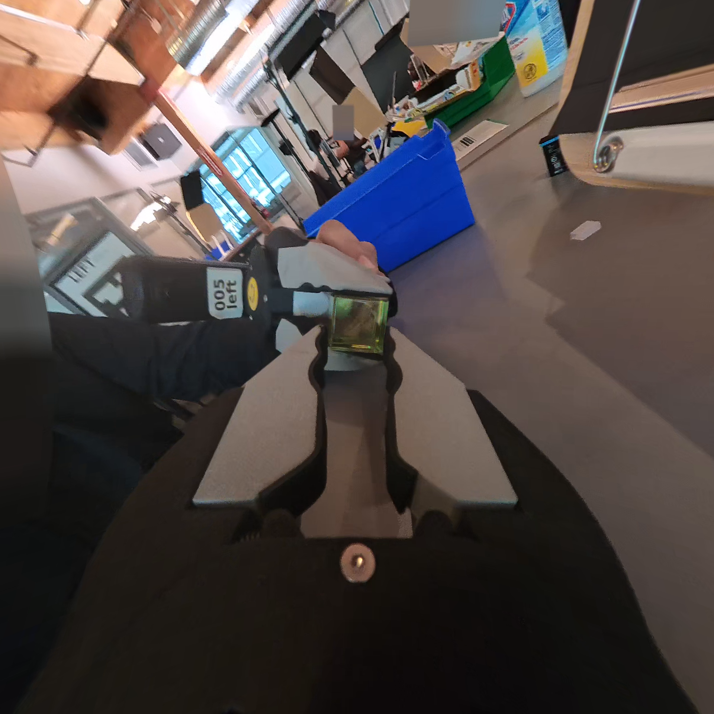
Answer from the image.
Query: The blue bin located at (405, 208) is how far from the camera? Use centimetres. Roughly is fine.
Result: 35 cm
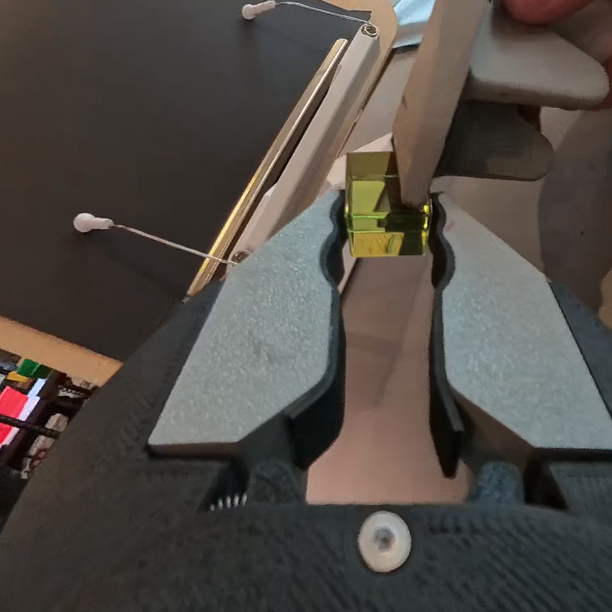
Query: The black board located at (65, 80) is how far from the camera? Use centimetres. Roughly is fine.
Result: 28 cm
